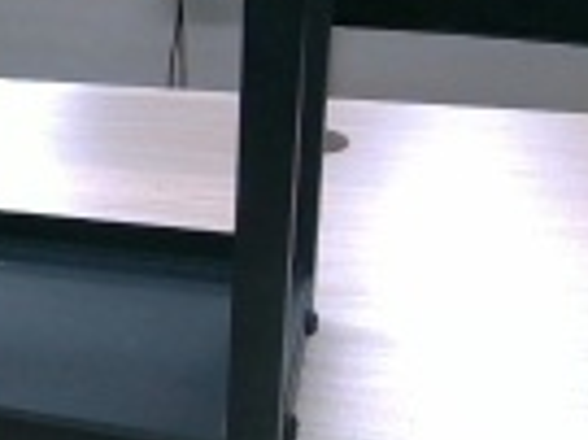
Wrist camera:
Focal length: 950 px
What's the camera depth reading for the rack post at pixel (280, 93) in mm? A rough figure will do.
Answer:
183 mm
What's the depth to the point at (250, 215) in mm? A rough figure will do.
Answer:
191 mm
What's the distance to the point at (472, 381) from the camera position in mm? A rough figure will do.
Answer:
299 mm
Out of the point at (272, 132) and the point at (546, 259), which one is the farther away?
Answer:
the point at (546, 259)
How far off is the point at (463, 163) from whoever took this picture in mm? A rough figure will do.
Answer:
514 mm
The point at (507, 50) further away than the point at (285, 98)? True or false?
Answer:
true
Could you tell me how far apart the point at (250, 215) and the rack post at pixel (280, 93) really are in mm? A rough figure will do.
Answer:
25 mm
